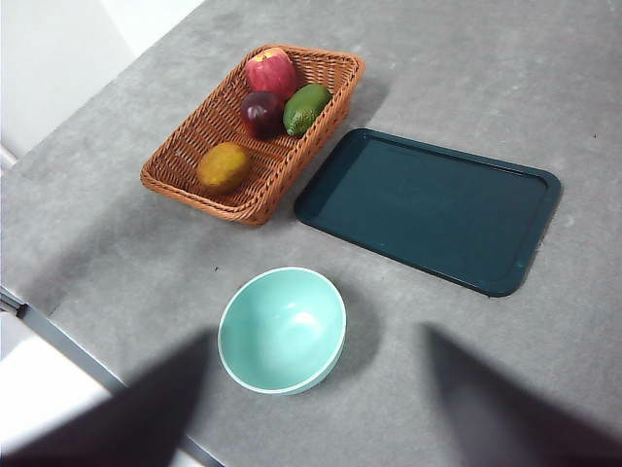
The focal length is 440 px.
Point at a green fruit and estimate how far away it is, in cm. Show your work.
Pixel: (306, 107)
Edges: (286, 130), (321, 84)
Apparent size = sqrt((321 - 286)^2 + (130 - 84)^2) = 58 px
Actual size: about 7.7 cm
Depth = focal length * actual size / apparent size = 440 * 7.7 / 58 = 58.4 cm
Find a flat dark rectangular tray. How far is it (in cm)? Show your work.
Pixel: (427, 208)
Edges: (325, 160), (540, 242)
Apparent size = sqrt((540 - 325)^2 + (242 - 160)^2) = 230 px
Actual size: about 27.1 cm
Depth = focal length * actual size / apparent size = 440 * 27.1 / 230 = 51.8 cm
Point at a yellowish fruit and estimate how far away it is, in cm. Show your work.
Pixel: (224, 166)
Edges: (201, 184), (247, 150)
Apparent size = sqrt((247 - 201)^2 + (184 - 150)^2) = 57 px
Actual size: about 7.2 cm
Depth = focal length * actual size / apparent size = 440 * 7.2 / 57 = 55.6 cm
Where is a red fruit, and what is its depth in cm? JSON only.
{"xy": [271, 70], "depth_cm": 59.8}
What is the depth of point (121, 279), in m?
0.545
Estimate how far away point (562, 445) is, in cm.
6.8
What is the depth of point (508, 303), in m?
0.413
